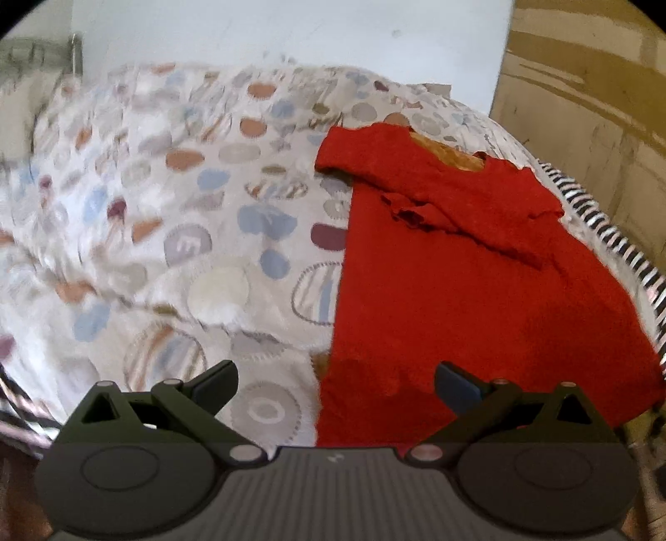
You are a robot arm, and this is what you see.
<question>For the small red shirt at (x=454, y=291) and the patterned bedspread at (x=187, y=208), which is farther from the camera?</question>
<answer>The patterned bedspread</answer>
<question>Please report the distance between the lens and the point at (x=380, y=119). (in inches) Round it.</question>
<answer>23in</answer>
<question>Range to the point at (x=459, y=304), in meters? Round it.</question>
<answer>0.26m</answer>
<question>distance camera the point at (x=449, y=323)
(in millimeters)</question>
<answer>242mm</answer>
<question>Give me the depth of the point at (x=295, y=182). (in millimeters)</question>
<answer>402mm</answer>
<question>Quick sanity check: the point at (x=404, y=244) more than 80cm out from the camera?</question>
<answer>No</answer>
